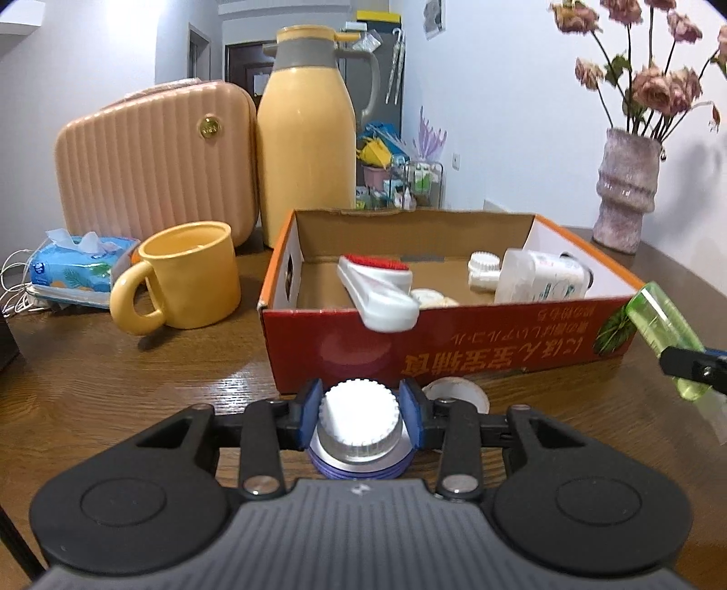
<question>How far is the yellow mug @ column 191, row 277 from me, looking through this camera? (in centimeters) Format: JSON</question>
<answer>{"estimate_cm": 26.8}</answer>
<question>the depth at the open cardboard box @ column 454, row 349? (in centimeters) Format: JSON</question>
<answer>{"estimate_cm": 21.8}</answer>
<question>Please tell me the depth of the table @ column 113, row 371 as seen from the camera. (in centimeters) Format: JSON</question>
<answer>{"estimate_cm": 23.3}</answer>
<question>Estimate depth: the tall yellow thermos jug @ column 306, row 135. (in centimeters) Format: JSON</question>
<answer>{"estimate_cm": 38.1}</answer>
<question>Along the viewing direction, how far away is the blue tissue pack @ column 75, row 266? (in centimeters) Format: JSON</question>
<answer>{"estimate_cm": 27.6}</answer>
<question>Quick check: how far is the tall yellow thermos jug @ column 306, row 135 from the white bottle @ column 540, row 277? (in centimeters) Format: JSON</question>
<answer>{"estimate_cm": 31.1}</answer>
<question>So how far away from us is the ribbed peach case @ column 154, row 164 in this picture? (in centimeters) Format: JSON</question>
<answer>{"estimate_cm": 34.7}</answer>
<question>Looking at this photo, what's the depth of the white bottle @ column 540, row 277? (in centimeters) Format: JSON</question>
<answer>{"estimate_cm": 27.1}</answer>
